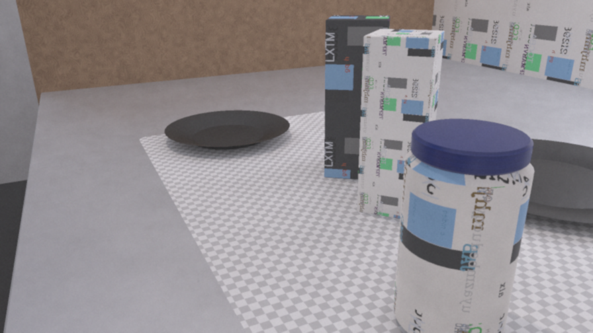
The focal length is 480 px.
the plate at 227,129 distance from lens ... 82 cm
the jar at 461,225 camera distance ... 29 cm
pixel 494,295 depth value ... 31 cm
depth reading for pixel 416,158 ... 31 cm
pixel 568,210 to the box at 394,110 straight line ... 22 cm
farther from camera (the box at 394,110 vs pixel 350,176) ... Pixel 350,176
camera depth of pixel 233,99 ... 103 cm
